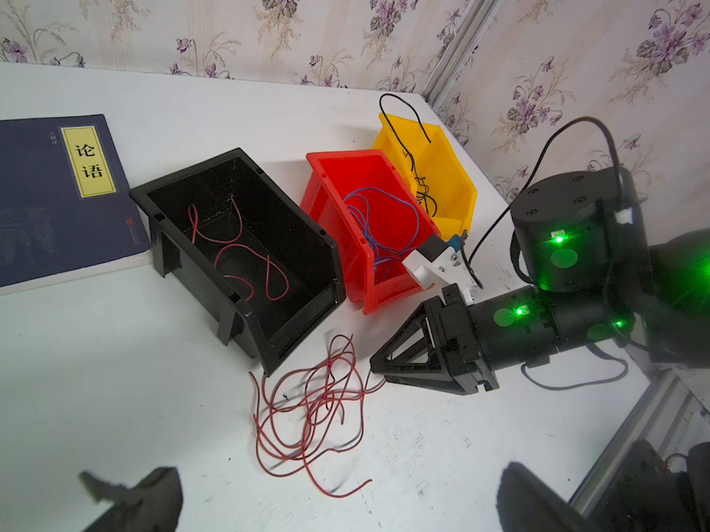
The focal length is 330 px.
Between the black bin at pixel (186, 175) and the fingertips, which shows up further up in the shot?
the black bin at pixel (186, 175)
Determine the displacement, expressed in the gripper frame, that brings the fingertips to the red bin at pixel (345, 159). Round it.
right: 0.01 m, up: 0.04 m, forward: 0.37 m
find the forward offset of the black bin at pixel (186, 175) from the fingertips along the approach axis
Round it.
about 0.25 m
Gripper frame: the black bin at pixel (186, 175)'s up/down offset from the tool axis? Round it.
up: 0.04 m
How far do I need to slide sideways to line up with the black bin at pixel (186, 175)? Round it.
left: 0.14 m
